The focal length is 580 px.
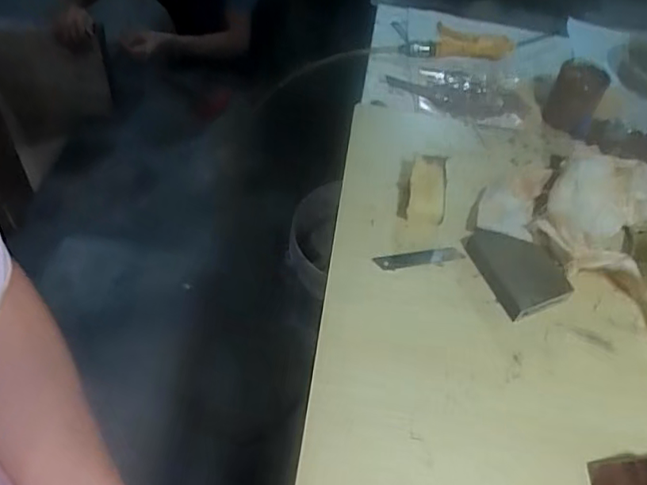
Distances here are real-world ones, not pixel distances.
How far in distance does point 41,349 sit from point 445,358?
363 millimetres

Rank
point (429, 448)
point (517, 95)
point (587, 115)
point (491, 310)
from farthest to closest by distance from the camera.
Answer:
point (517, 95) → point (587, 115) → point (491, 310) → point (429, 448)

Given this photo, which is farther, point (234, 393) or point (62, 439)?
point (234, 393)

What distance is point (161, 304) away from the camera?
169.7 centimetres

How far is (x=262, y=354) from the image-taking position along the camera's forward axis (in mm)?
1602

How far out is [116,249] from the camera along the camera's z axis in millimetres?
1808

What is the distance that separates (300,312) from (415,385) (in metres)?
1.038

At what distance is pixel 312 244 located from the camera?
4.483 feet

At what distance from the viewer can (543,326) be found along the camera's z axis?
0.597m

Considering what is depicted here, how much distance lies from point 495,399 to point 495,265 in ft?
0.483

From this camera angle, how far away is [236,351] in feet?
5.336

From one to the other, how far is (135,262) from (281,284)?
48.6 cm

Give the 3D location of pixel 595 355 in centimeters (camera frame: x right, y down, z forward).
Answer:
(27.5, 11.4, 58.5)

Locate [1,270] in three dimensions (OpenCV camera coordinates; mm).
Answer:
(-208, 18, 375)

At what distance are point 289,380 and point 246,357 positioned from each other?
147 mm

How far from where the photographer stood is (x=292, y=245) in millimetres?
1355

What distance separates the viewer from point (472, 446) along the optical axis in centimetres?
52.2

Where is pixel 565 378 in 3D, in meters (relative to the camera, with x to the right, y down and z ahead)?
(0.238, 0.133, 0.568)

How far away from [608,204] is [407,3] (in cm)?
49.0

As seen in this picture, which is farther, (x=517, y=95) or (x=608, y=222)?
(x=517, y=95)

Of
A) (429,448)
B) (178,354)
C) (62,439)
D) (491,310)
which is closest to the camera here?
(62,439)

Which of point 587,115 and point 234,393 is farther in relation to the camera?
point 234,393

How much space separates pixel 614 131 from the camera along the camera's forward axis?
2.326ft
